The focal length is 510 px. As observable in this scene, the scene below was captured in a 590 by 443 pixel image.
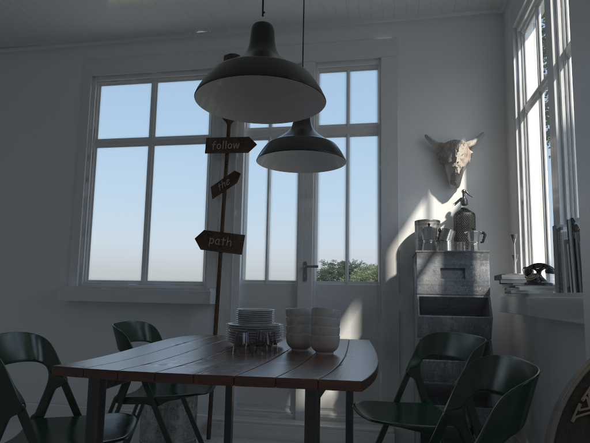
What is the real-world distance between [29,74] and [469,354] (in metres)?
4.99

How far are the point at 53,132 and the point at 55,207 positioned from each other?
0.76 metres

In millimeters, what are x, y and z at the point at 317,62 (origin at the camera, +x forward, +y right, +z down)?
(4692, 204, -1548)

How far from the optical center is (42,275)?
4941mm

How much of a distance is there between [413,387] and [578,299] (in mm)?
2226

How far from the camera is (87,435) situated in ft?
5.78

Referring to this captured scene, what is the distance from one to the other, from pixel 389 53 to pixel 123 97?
261 cm

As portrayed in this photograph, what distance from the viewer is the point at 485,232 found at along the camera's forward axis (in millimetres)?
4238

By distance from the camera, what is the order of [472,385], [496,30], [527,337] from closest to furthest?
[472,385], [527,337], [496,30]

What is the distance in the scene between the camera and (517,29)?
13.2 feet

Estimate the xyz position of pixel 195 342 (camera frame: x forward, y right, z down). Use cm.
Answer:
(273, -54, 60)

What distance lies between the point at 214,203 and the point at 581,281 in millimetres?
3181

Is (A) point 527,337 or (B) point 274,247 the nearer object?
(A) point 527,337

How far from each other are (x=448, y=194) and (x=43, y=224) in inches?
151

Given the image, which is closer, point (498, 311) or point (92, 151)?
point (498, 311)

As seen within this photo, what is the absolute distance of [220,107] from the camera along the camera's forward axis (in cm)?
274

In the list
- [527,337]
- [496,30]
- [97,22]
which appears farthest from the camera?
[97,22]

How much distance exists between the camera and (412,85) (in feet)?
14.8

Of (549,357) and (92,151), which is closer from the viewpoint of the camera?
(549,357)

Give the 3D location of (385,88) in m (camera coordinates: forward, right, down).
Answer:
(4.53, 0.80, -1.26)

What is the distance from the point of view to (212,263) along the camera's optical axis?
182 inches

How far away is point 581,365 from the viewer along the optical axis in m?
2.65

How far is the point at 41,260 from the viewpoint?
4965 mm
